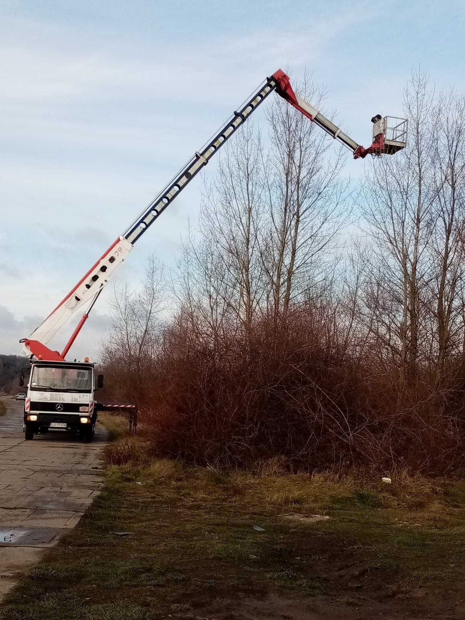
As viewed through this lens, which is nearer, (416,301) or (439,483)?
(439,483)

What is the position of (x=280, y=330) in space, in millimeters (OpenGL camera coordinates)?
(1078, -470, -13695)

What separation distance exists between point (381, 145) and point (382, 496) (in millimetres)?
10256

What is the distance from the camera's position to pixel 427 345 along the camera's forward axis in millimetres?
17109

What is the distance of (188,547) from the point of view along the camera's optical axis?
6.99 m

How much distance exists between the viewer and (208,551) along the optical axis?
679 centimetres

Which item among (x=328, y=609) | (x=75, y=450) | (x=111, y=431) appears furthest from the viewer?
(x=111, y=431)

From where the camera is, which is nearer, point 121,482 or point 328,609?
point 328,609

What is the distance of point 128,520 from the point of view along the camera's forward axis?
8.61 m

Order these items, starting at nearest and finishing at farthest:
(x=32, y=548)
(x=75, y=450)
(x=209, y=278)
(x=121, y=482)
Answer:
(x=32, y=548) → (x=121, y=482) → (x=75, y=450) → (x=209, y=278)

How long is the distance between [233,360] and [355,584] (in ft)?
26.0

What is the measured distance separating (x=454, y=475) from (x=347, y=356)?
3.36 meters

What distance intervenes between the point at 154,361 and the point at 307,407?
28.4 ft

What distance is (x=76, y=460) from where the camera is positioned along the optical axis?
1488cm

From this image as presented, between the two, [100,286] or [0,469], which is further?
[100,286]

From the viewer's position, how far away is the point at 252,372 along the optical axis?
13328mm

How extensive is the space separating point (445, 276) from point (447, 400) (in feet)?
13.1

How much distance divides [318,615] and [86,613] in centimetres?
183

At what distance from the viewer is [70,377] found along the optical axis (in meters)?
18.5

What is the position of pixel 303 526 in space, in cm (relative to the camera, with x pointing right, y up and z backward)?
(101, -310, -871)

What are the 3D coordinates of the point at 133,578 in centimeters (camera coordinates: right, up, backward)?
(-92, -248, -563)

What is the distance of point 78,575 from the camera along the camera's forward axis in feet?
18.5

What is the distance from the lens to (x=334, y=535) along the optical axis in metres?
8.12
